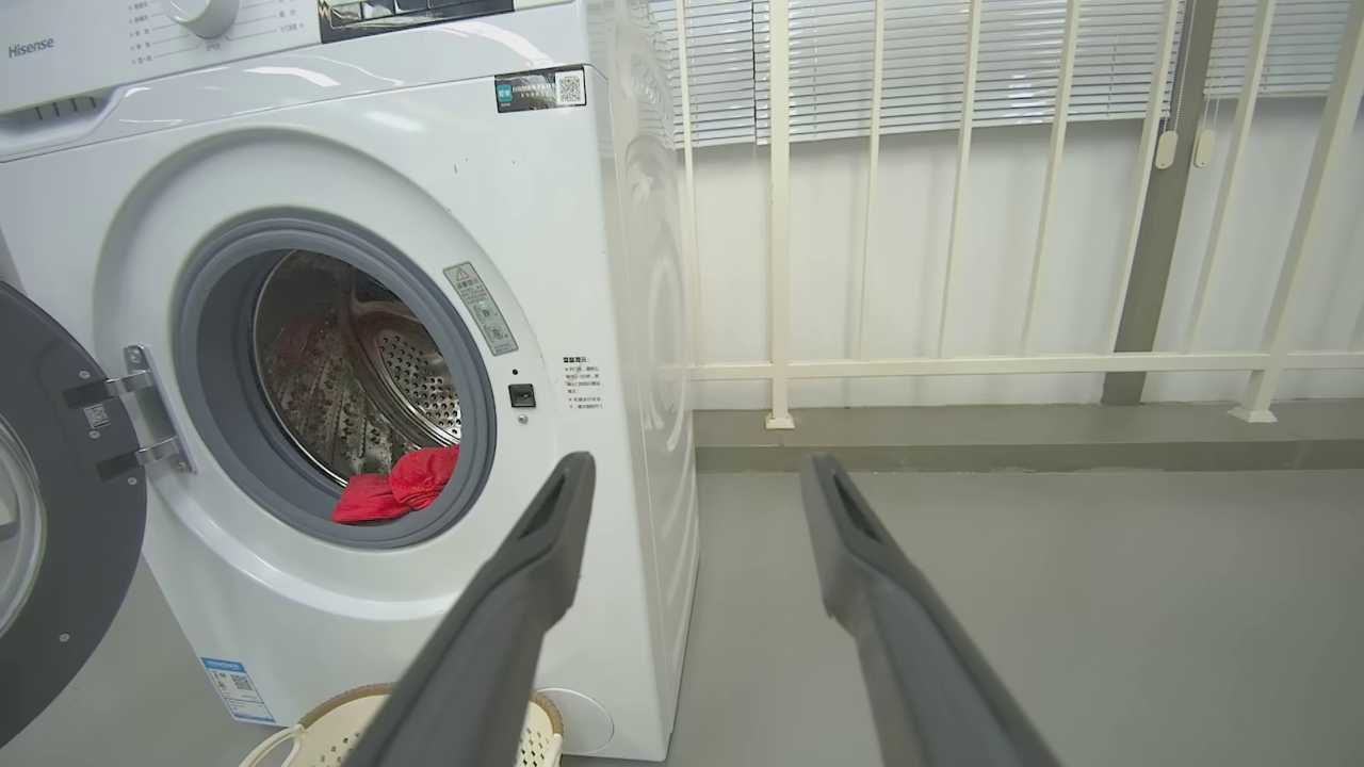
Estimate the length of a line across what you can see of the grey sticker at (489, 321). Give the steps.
Real size ≈ 8.2 cm
Edge pixels: (456, 265), (508, 352)
Size in pixels = √((508 − 456)² + (352 − 265)²) = 101 px
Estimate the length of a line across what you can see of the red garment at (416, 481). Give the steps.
Real size ≈ 6.3 cm
Edge pixels: (406, 503), (433, 448)
Size in pixels = √((433 − 406)² + (503 − 448)²) = 61 px
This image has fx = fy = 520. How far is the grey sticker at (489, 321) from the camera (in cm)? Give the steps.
Depth = focal length × real size / size in pixels = 520 × 8.2 / 101 = 42.2 cm
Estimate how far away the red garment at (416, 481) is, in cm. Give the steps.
Depth = focal length × real size / size in pixels = 520 × 6.3 / 61 = 53.7 cm
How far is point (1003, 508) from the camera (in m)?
0.981
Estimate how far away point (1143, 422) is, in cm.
111.7
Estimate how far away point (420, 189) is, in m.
0.392
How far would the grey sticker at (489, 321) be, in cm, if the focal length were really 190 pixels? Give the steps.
Depth = focal length × real size / size in pixels = 190 × 8.2 / 101 = 15.4 cm
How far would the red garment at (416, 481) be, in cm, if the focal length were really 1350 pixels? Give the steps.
Depth = focal length × real size / size in pixels = 1350 × 6.3 / 61 = 139.4 cm
